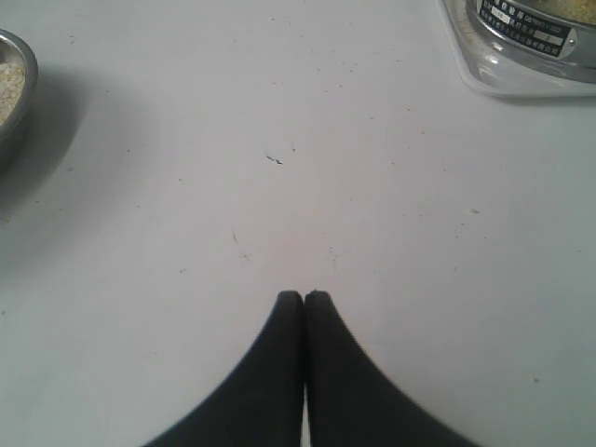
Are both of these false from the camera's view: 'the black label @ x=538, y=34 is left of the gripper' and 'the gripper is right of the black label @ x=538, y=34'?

Yes.

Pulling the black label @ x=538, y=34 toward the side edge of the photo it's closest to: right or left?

Right.

